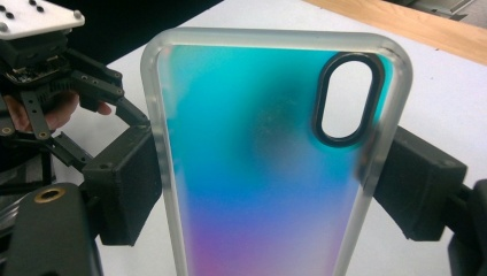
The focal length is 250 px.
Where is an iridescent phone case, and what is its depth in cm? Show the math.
Location: (270, 160)
Opposite edges: (156, 151), (387, 151)
Size in the image = 387 - 156 = 231 px
Real size ≈ 6.8 cm
Distance from the camera = focal length × real size / size in the image = 250 × 6.8 / 231 = 7.4 cm
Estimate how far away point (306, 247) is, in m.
0.089
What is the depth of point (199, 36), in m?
0.064
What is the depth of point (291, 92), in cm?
6.8
